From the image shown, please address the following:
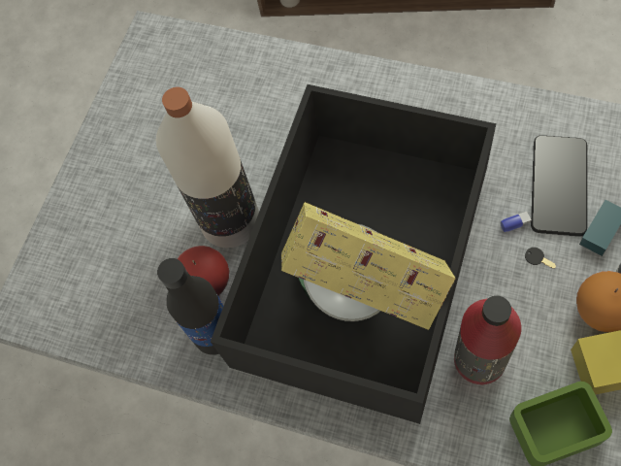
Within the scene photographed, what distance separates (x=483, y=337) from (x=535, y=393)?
180mm

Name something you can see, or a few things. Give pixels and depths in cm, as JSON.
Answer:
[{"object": "box", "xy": [366, 266], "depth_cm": 92.1}, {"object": "tray", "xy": [560, 424], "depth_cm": 98.5}]

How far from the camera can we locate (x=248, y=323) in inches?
41.98

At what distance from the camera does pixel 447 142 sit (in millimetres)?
1097

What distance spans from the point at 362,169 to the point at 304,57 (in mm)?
225

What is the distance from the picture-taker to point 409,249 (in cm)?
96.9

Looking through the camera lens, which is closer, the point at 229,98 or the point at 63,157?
the point at 229,98

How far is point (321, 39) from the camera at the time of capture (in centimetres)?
215.1

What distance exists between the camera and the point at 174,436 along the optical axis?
174.7cm

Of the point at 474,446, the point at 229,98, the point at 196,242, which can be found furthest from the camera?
the point at 229,98

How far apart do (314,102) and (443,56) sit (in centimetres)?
107.3

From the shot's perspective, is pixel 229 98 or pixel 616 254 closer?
pixel 616 254

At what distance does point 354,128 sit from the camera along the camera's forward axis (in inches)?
44.94

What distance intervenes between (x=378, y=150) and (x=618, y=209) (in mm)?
341

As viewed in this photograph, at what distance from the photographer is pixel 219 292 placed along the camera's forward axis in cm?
107.2

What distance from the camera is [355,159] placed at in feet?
3.834

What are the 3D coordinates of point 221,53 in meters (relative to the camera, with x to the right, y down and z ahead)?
(-0.142, -0.287, 1.277)

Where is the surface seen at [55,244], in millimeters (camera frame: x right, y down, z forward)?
(-373, 16, 1164)
